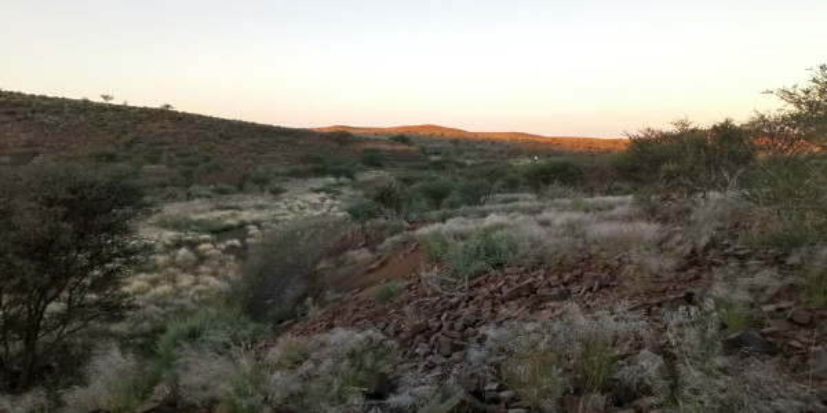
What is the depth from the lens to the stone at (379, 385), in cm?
437.5
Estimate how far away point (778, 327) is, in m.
4.088
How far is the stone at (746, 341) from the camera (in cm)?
385.4
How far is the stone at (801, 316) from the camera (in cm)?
415.6
